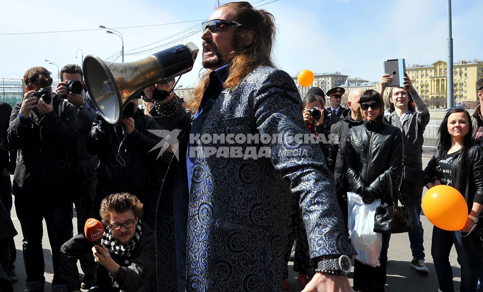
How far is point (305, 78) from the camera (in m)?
6.988
